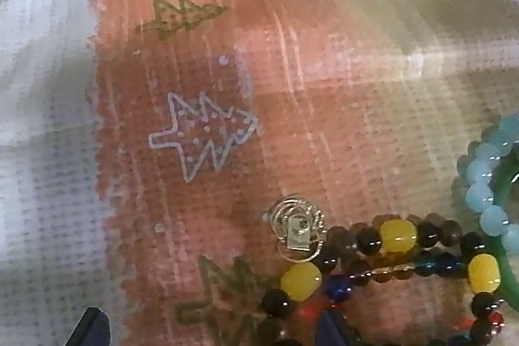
(1) Edge to edge, how wide is the small gold charm at (298, 224)?
(A) 4.2cm
(B) 9.2cm
(C) 1.9cm
Solution: C
(2) Say the depth of the small gold charm at (298, 224).
(A) 14.4cm
(B) 27.5cm
Solution: A
